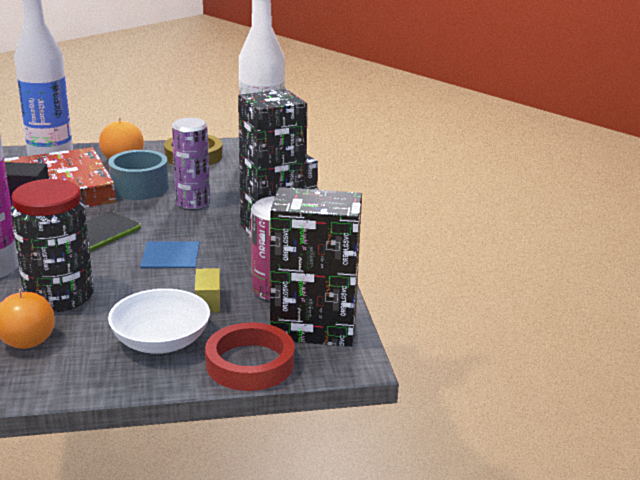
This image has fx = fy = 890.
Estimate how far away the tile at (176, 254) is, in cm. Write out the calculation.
Actual size ≈ 7.5 cm
Opposite edges: (143, 254), (197, 254)
Size in the image = 197 − 143 = 54 px
Depth = focal length × actual size / size in the image = 890 × 7.5 / 54 = 123.6 cm
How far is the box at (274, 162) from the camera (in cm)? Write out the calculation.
Actual size ≈ 9.7 cm
Opposite edges: (239, 162), (306, 162)
Size in the image = 306 − 239 = 67 px
Depth = focal length × actual size / size in the image = 890 × 9.7 / 67 = 128.9 cm
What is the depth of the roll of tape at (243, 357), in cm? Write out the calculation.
Actual size ≈ 9.6 cm
Opposite edges: (206, 357), (293, 357)
Size in the image = 293 − 206 = 87 px
Depth = focal length × actual size / size in the image = 890 × 9.6 / 87 = 98.2 cm
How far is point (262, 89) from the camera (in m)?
1.448
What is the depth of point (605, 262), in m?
2.549
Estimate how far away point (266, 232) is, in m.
1.089
